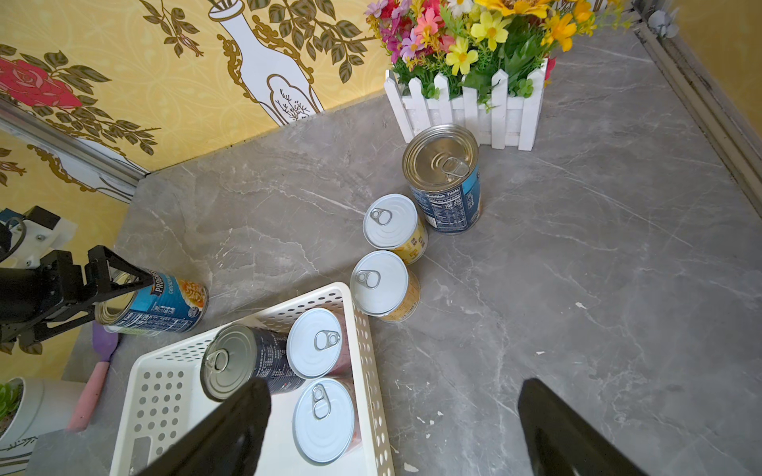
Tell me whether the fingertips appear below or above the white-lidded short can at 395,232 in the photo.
Below.
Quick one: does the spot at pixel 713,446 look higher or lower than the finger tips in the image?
Lower.
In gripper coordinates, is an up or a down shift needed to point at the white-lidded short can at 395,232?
Down.
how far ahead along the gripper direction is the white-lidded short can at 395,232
About 24.9 cm.
